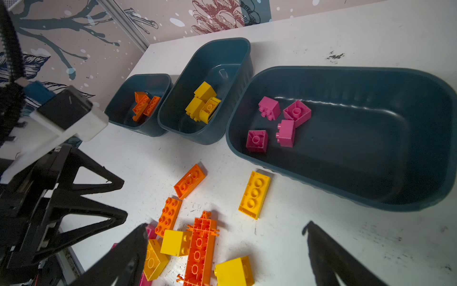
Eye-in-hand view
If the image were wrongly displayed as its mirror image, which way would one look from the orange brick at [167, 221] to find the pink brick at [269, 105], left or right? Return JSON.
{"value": "left"}
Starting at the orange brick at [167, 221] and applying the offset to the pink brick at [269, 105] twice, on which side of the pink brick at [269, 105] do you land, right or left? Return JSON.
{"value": "right"}
